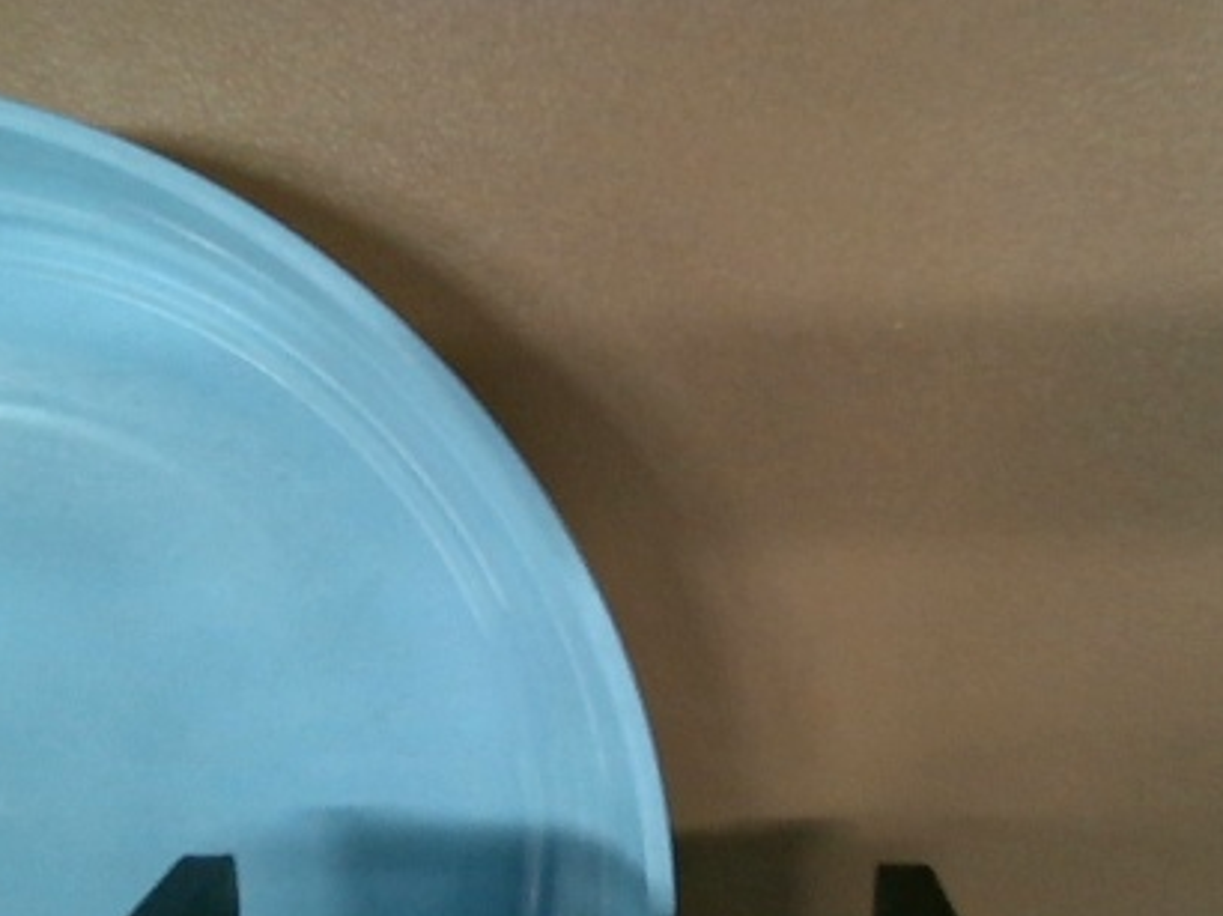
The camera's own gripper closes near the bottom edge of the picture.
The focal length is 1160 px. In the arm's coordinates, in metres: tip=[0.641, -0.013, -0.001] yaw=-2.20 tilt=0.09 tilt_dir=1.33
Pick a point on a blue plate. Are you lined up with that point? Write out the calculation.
Blue plate: at (108, 559)
Spot straight below the gripper: (566, 896)
Error right in the image ≈ -0.062 m
Error up in the image ≈ 0.049 m
Image right, in the arm's axes = (cos(yaw), sin(yaw)) = (cos(-2.20), sin(-2.20)) = (-0.589, -0.808)
Image up, in the arm's axes = (-sin(yaw), cos(yaw)) = (0.808, -0.589)
Move = error right × image right + error up × image up = -0.062 × (-0.589, -0.808) + 0.049 × (0.808, -0.589) = (0.076, 0.021) m
Goal = tip + move = (0.641, -0.013) + (0.076, 0.021) = (0.717, 0.008) m
Length of the move = √(0.076² + 0.021²) = 0.079 m
Lined up (within 0.02 m)? 0.079 ≥ 0.02, so no
